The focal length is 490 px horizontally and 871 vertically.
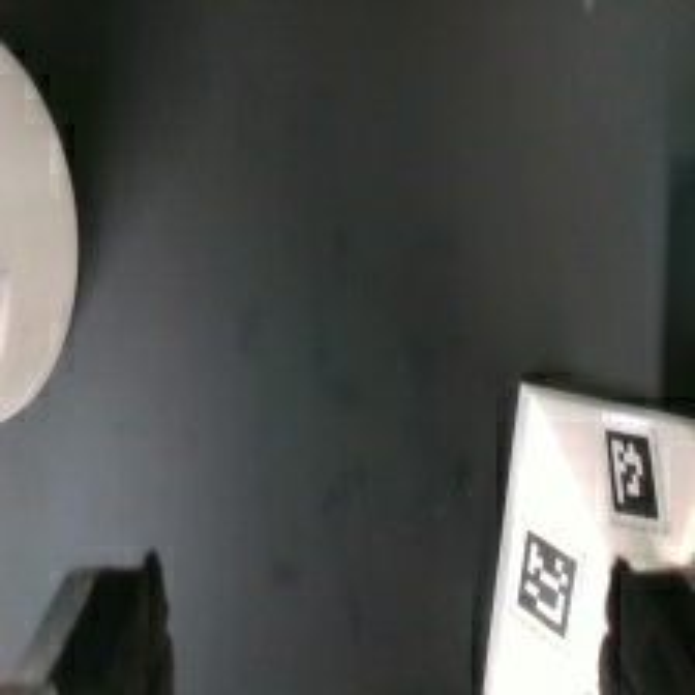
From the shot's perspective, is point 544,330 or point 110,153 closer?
point 110,153

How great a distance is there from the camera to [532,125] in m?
0.200

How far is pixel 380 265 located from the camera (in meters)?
0.202

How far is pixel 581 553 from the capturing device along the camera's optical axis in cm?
20.2

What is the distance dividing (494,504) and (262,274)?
0.117 m

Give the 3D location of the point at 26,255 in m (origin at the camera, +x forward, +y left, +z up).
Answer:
(0.163, 0.108, 0.016)

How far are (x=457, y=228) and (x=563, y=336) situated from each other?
0.055 m

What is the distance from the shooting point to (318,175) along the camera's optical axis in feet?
0.641

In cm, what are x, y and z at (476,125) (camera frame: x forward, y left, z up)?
(19.8, -5.0, 4.9)

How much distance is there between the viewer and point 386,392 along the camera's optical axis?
20.9 centimetres

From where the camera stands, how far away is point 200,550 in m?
0.211

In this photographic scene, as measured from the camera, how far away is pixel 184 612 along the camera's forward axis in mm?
213

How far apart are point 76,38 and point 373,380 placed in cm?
13.5

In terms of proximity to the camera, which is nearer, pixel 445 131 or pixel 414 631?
pixel 445 131

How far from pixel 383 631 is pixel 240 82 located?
14.6 cm

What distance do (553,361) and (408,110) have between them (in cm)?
8.8

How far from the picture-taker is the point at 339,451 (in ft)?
0.690

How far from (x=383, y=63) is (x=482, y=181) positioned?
0.049 meters

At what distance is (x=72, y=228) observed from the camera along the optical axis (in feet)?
0.615

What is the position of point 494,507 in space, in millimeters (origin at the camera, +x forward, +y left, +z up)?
(219, -64, -42)
